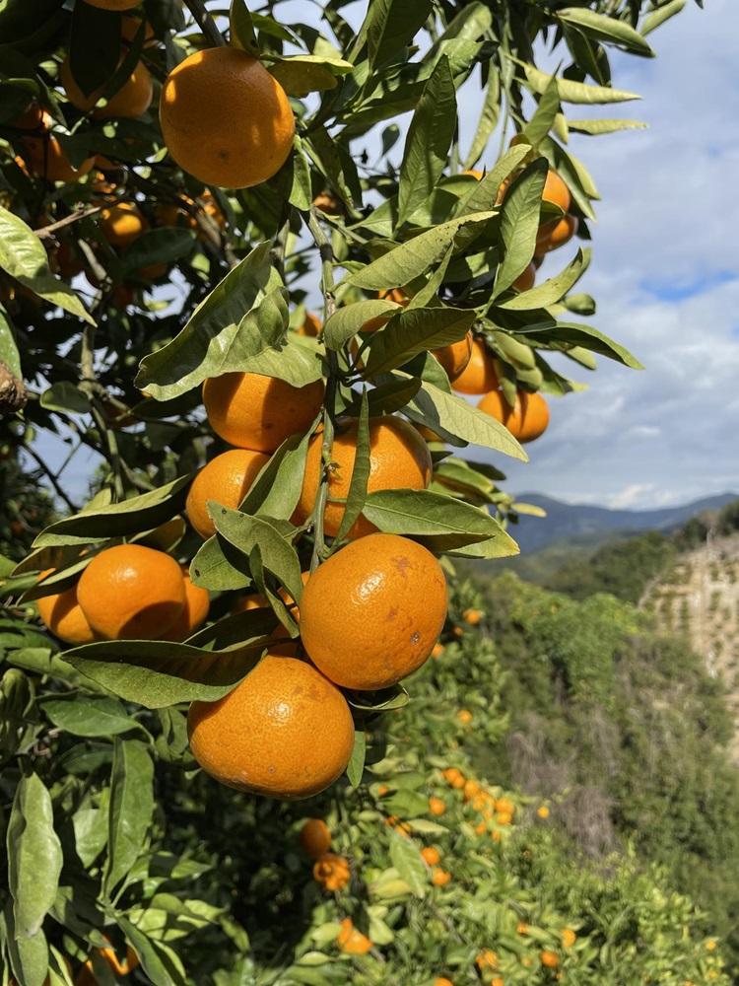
[request] What width must the gripper clear to close on the orange fruit at x=274, y=731?
Options: 39 mm | 70 mm | 127 mm
[reply] 70 mm
[request] How far does the cluster of oranges at x=331, y=603 extend at its longest?
Options: 337 mm | 645 mm | 176 mm | 1234 mm
[reply] 176 mm
[request] Roughly how long would you say the stem of fruit at x=331, y=388 is?
Options: 27 mm | 168 mm | 50 mm | 92 mm
[reply] 168 mm
[request] width of the cluster of oranges at x=331, y=603?
Options: 68 mm | 177 mm | 110 mm | 285 mm
[reply] 110 mm
